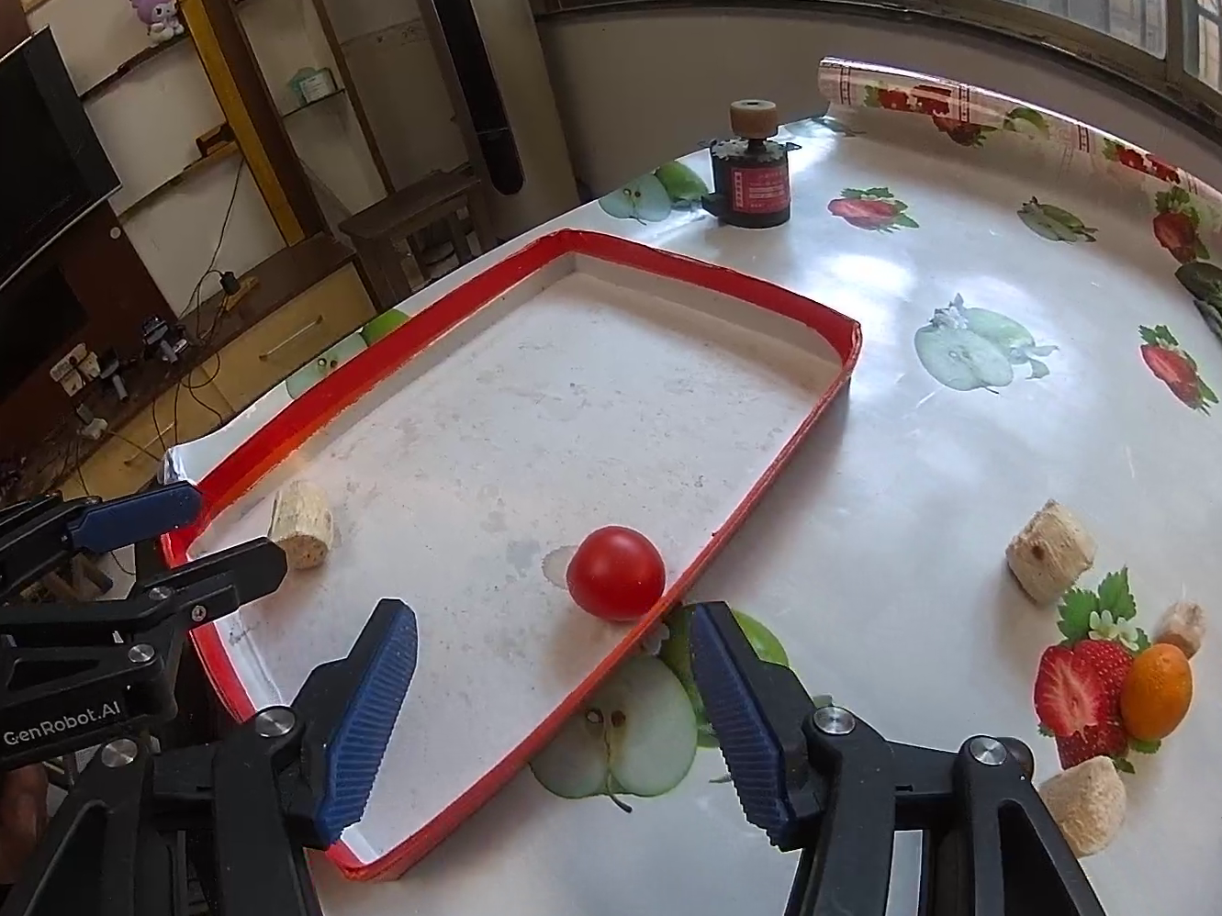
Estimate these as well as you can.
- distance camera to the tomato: 181 millimetres
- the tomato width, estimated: 33 millimetres
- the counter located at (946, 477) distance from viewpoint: 199 millimetres
